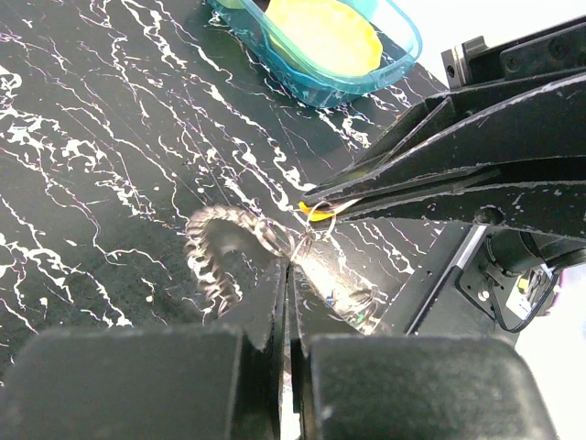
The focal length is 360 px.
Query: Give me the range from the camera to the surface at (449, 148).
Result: 12.4 cm
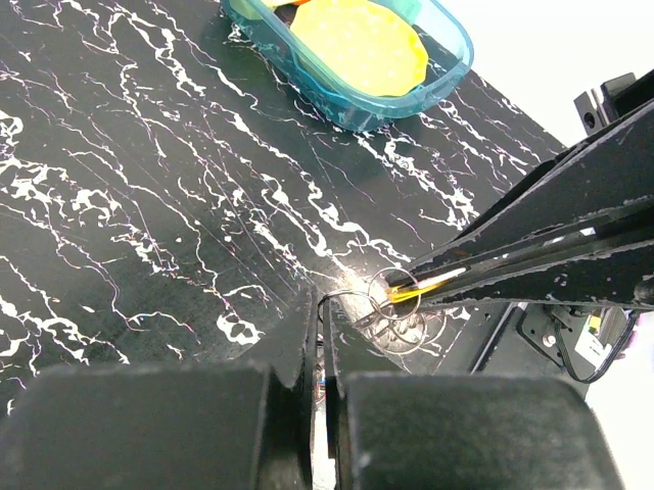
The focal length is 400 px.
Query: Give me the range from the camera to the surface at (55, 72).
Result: 44.5 cm
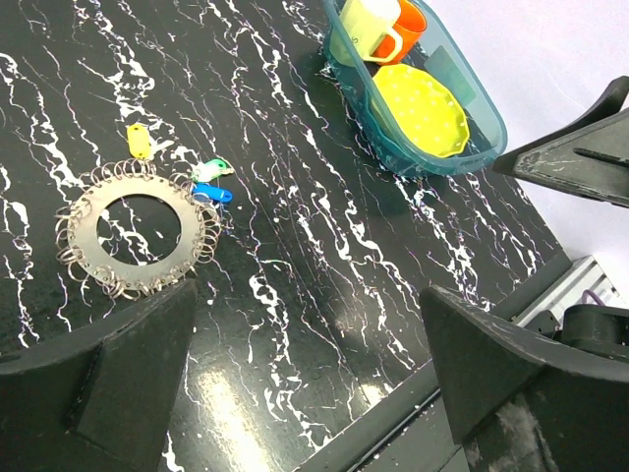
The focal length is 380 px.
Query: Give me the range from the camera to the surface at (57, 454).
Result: 7.3 cm
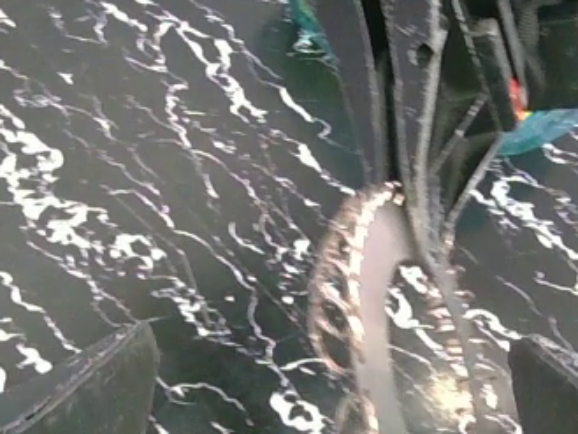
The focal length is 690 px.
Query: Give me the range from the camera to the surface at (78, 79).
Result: 68.8 cm
